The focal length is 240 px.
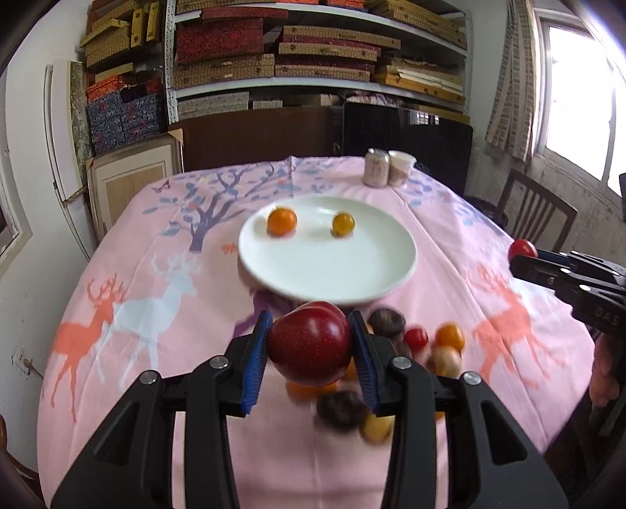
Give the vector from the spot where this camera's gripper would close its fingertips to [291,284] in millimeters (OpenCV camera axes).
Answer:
(-23, -2, 171)

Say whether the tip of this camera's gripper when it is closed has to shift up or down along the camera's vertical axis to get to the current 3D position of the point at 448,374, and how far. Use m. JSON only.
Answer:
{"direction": "down", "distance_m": 0.074}

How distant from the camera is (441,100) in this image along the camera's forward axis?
1177 millimetres

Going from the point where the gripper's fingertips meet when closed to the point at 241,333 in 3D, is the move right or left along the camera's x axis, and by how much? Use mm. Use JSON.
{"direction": "left", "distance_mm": 74}

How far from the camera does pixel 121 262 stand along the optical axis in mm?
319

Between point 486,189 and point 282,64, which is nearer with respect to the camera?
point 282,64

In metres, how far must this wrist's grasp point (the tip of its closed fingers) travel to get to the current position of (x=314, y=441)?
0.12

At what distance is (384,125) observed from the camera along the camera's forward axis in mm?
1146

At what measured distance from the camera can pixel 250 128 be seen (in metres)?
1.10

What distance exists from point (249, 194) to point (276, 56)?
38.61 inches

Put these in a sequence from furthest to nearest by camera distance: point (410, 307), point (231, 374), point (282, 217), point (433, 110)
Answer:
point (433, 110) → point (282, 217) → point (410, 307) → point (231, 374)

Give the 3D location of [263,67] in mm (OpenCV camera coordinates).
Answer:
(-236, -966, 925)

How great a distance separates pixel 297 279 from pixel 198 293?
133 mm

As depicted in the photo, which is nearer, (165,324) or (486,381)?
(486,381)

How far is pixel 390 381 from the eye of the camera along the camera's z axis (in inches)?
2.66

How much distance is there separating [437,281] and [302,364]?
0.978ft

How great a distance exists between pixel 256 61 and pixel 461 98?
134.6 centimetres

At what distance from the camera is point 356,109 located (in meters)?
1.08

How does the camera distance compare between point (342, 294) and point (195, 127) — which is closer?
point (342, 294)

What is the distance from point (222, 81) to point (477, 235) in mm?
1275

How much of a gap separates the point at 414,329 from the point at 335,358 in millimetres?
173

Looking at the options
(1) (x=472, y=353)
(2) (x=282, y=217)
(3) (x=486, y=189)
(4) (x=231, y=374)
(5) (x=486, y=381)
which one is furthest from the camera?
(3) (x=486, y=189)

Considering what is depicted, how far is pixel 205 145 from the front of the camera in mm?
1087

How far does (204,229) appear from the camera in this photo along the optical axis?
0.41 meters

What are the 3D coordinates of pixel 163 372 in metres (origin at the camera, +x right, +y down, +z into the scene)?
(-0.151, 0.119, 0.196)

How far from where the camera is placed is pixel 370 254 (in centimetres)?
35.5

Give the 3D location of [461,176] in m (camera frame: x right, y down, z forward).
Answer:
(1.071, -0.577, 1.390)
